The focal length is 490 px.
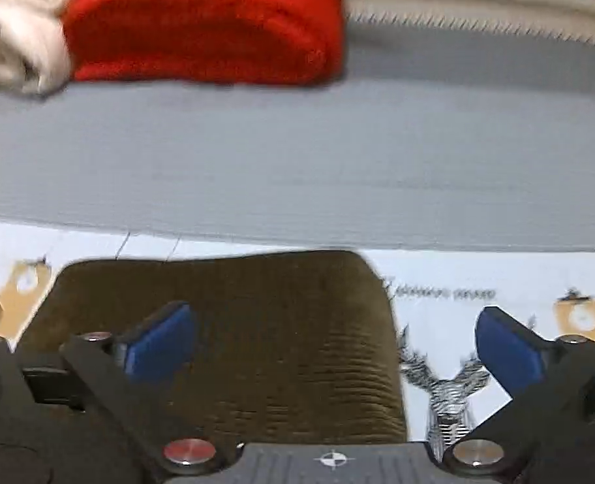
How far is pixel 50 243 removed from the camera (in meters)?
0.576

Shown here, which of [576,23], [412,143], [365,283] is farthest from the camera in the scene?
[576,23]

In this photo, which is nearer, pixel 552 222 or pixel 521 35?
pixel 552 222

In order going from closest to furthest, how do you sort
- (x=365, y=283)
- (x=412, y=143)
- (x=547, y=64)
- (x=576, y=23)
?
1. (x=365, y=283)
2. (x=412, y=143)
3. (x=547, y=64)
4. (x=576, y=23)

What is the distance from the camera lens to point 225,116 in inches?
32.62

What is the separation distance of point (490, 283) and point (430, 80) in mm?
586

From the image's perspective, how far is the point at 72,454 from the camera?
5.7 centimetres

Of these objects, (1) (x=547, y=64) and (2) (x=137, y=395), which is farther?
(1) (x=547, y=64)

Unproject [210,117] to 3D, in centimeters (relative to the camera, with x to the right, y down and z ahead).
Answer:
(-15.5, -21.6, 83.0)

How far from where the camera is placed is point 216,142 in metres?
0.756

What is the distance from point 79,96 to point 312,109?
518 millimetres

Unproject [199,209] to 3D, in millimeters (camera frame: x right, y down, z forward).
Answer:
(-126, -41, 622)

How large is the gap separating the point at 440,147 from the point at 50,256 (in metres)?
0.579

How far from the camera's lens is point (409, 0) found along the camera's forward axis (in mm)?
1275

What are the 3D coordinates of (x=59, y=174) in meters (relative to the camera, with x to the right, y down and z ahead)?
(-0.379, -0.099, 0.707)

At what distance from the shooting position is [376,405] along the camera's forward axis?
0.900 ft

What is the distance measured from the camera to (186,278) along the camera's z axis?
0.372 metres

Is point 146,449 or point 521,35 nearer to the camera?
point 146,449

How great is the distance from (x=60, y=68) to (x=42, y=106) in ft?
0.329

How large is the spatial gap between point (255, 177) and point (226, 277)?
327mm

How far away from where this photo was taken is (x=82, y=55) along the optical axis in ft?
3.144

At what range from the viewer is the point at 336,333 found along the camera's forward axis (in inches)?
12.67

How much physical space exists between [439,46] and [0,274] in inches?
41.98
